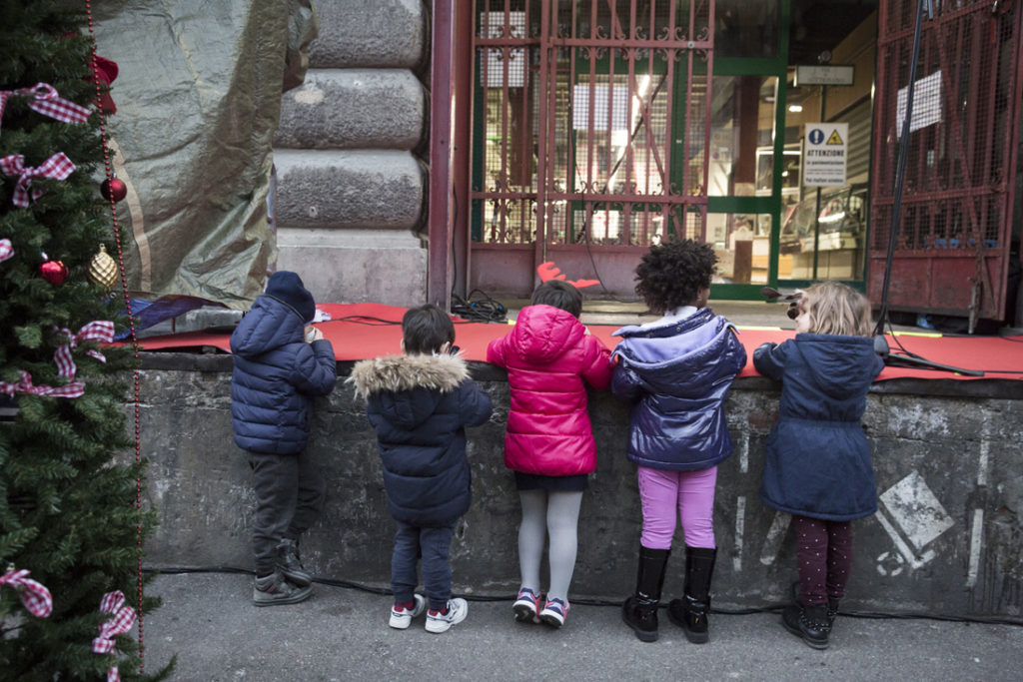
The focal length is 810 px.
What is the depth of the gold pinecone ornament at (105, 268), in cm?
189.2
